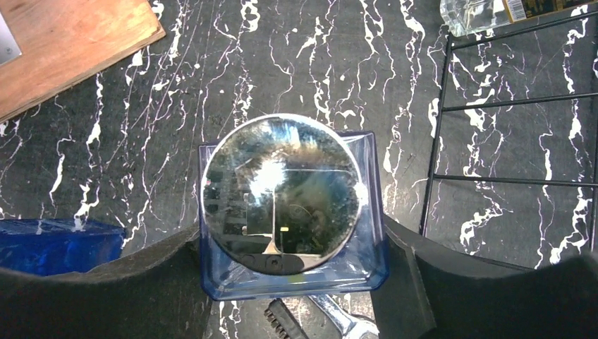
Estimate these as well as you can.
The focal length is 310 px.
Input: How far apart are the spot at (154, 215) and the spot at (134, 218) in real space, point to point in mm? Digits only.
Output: 24
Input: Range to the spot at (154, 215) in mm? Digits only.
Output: 369
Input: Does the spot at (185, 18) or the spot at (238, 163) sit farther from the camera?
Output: spot at (185, 18)
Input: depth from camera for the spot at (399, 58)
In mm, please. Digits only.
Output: 396
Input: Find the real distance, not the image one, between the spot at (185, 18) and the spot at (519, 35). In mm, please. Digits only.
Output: 445
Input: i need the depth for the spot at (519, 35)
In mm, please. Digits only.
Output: 400
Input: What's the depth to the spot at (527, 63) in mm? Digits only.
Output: 394
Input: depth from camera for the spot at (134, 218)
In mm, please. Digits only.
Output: 369
